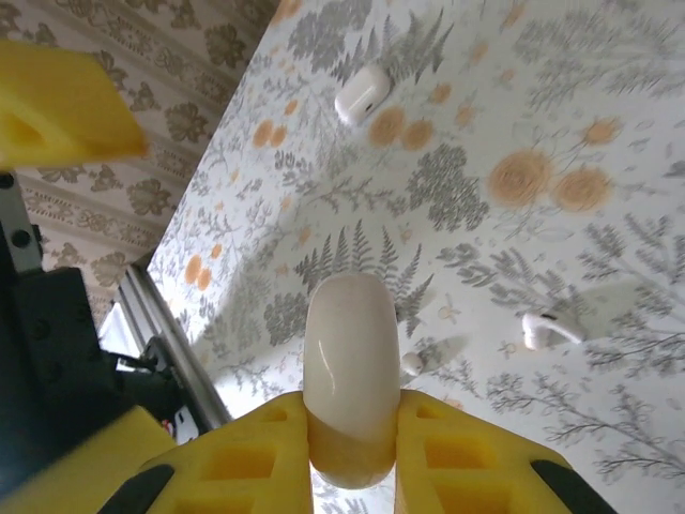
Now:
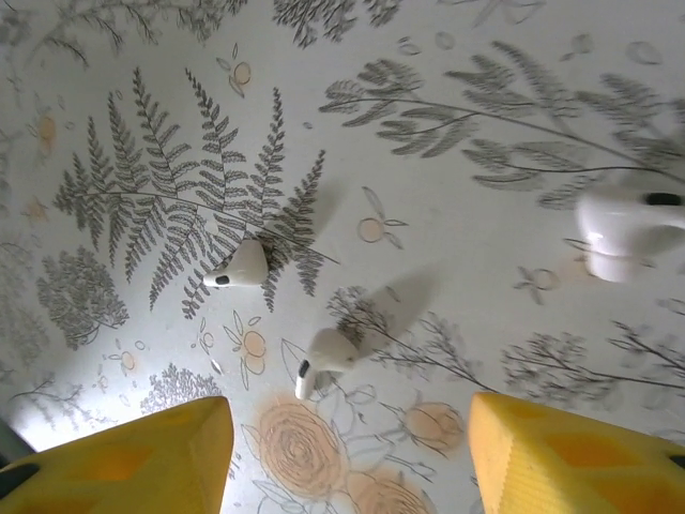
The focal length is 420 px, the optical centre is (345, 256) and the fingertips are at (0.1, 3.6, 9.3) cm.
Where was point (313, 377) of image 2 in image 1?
[401, 376]
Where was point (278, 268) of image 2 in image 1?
[398, 322]
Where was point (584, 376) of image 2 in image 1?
[520, 396]
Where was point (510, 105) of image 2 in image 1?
[511, 273]
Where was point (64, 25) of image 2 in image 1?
[333, 193]
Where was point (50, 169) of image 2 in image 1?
[299, 252]
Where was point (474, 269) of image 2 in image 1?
[483, 338]
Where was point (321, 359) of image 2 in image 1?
[406, 364]
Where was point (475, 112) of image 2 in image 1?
[497, 273]
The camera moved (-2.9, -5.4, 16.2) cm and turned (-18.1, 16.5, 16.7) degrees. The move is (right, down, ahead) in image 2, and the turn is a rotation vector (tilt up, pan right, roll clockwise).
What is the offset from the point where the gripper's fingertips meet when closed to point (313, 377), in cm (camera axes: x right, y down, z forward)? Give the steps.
In image 1: (401, 376)
Lens distortion: small
Corrected for the turn = (401, 376) rotated by (18.1, -16.5, -16.7) degrees = (292, 238)
Disparity in y = 238 - 377 = -139 px
Pixels from centre = 238 - 256 = -18 px
Depth = (focal length × move down - pixels from centre × move ahead) / disparity = (420 × (-5.4) - (-18) × 16.2) / (-139) = (-2268 - (-291.6)) / (-139) = -1976.4 / (-139) = 14.2 cm
Right of the camera = (x - centre x) × depth / focal length = (313 - 345) × 14.2 / 420 = -1.1 cm
Down from the camera = (y - centre y) × depth / focal length = (377 - 256) × 14.2 / 420 = 4.1 cm
From the fingertips = (right, down, depth) - fingertips = (-1.1, 4.1, 14.2) - (0.1, 3.6, 9.3) = (-1.2, 0.5, 4.9) cm
Between the fingers? no
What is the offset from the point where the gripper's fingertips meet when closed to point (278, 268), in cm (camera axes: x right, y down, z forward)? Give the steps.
In image 1: (398, 322)
Lens distortion: small
Corrected for the turn = (398, 322) rotated by (18.1, -16.5, -16.7) degrees = (274, 189)
Disparity in y = 189 - 268 = -79 px
Pixels from centre = 189 - 256 = -67 px
Depth = (focal length × move down - pixels from centre × move ahead) / disparity = (420 × (-5.4) - (-67) × 16.2) / (-79) = (-2268 - (-1085.4)) / (-79) = -1182.6 / (-79) = 15.0 cm
Right of the camera = (x - centre x) × depth / focal length = (278 - 345) × 15.0 / 420 = -2.4 cm
Down from the camera = (y - centre y) × depth / focal length = (268 - 256) × 15.0 / 420 = 0.4 cm
From the fingertips = (right, down, depth) - fingertips = (-2.4, 0.4, 15.0) - (0.1, 3.6, 9.3) = (-2.5, -3.2, 5.7) cm
Between the fingers? no
